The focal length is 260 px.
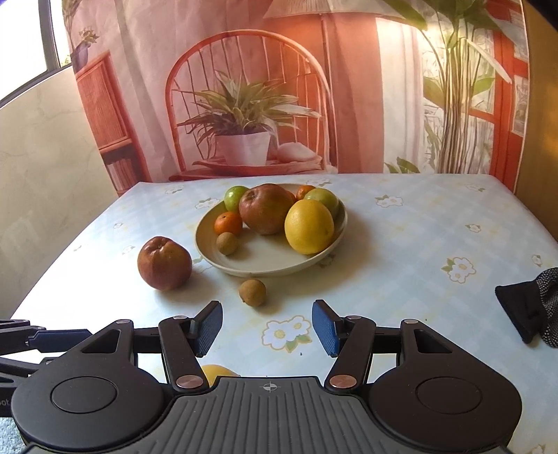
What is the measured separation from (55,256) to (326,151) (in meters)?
1.134

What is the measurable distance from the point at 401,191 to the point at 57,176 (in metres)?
1.137

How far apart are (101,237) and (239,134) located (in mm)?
383

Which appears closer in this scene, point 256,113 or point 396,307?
point 396,307

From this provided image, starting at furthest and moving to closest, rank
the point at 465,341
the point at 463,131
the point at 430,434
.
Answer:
the point at 463,131, the point at 465,341, the point at 430,434

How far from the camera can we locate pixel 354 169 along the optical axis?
1.870 ft

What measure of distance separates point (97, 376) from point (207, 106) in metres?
0.622

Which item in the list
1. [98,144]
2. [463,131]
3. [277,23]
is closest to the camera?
[277,23]

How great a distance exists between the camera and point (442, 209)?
0.327m

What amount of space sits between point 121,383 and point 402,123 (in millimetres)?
605

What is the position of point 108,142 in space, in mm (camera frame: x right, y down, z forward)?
(-498, -321, 665)

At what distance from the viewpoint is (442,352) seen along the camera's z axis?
2.56 inches

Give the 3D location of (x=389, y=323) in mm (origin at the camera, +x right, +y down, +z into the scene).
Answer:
(111, 71, 211)

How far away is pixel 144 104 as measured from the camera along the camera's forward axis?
57.0 cm

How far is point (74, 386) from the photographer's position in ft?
0.141

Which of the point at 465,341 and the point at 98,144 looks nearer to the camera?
the point at 465,341

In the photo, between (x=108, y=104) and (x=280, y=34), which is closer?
(x=280, y=34)

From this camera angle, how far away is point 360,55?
1.291 ft

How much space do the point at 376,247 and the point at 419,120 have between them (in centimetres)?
36.7

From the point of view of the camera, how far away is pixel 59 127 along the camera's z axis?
26.99 inches

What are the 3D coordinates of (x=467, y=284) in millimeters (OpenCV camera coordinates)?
(216, 43, 218)

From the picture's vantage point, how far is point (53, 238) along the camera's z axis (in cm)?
83.8

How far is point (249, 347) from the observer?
0.731 feet
